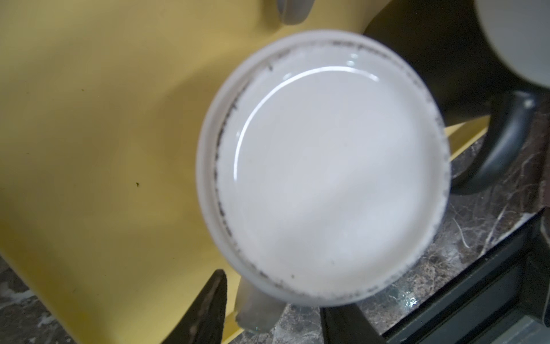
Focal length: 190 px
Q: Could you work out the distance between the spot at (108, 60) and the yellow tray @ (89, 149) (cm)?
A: Around 5cm.
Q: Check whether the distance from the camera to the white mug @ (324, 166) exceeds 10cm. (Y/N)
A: N
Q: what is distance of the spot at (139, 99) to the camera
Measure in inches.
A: That's 5in.
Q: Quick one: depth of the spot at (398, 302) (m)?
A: 0.15m, roughly.
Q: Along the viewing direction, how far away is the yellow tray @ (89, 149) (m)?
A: 0.13m, roughly.
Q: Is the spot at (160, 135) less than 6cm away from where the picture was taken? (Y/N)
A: N
